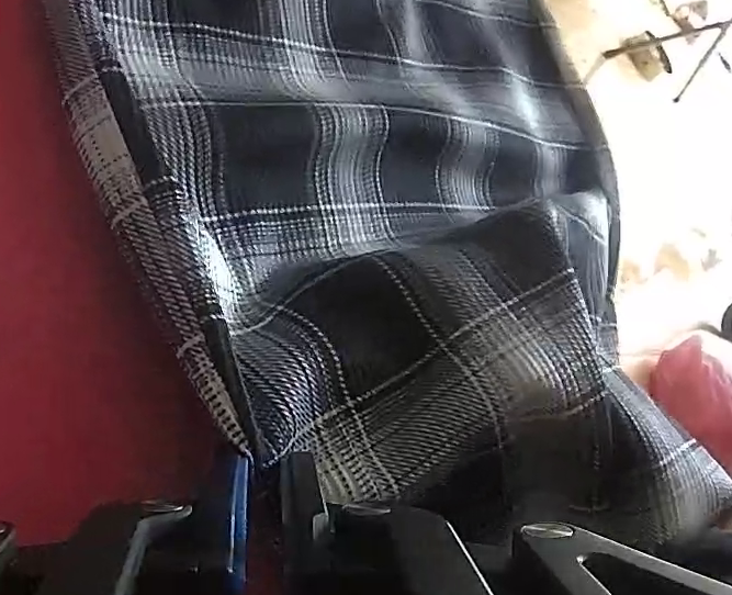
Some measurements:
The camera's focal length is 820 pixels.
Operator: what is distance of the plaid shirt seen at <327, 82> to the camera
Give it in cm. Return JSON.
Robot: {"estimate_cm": 23.5}
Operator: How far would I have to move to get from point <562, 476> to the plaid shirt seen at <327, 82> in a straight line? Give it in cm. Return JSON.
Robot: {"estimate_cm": 12.9}
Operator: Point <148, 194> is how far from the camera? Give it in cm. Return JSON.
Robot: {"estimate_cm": 16.9}
